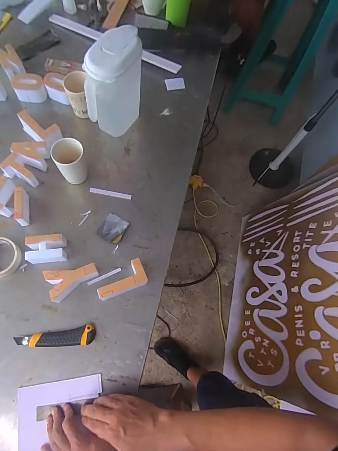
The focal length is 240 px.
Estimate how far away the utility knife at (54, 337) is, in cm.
51.2
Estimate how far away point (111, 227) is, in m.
0.585
